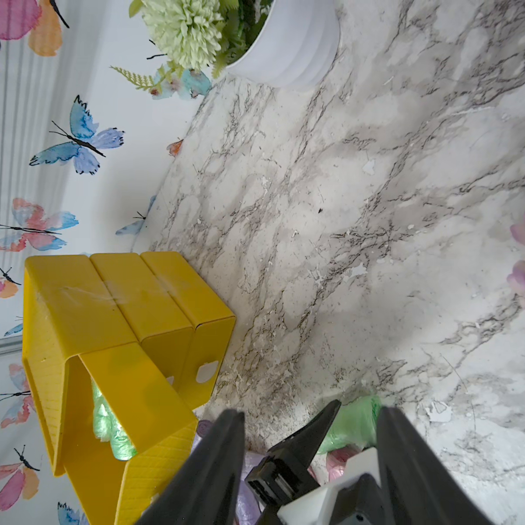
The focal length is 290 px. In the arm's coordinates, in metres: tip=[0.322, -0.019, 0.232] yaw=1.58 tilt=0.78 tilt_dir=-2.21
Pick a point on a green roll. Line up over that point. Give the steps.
Green roll: at (354, 425)
Going straight down, the gripper lands at: (456, 313)
Offset right in the image: about -0.105 m
Offset up in the image: about -0.136 m
Image right, in the arm's axes = (cos(yaw), sin(yaw)) = (cos(1.58), sin(1.58)) = (-0.009, 1.000)
Image up, in the arm's axes = (-sin(yaw), cos(yaw)) = (-1.000, -0.009)
Move = offset right * image right + offset up * image up = -0.105 * (-0.009, 1.000) + (-0.136) * (-1.000, -0.009) = (0.137, -0.104) m
Goal = tip + move = (0.322, -0.019) + (0.137, -0.104) = (0.459, -0.123) m
Length of the move = sqrt(0.137^2 + (-0.104)^2) = 0.172 m
Lined up before the move (within 0.02 m)? 0.172 >= 0.02, so no
